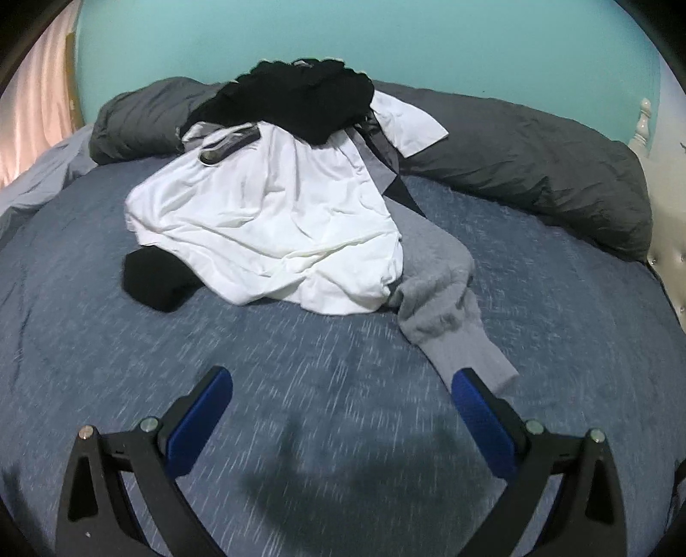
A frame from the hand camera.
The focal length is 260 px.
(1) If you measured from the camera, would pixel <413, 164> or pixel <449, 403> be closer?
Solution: Should be pixel <449, 403>.
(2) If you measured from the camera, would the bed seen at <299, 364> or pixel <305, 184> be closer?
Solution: Should be the bed seen at <299, 364>.
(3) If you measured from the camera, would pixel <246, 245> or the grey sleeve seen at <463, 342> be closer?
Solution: Should be the grey sleeve seen at <463, 342>.
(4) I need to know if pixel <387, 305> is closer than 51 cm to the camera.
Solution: Yes.
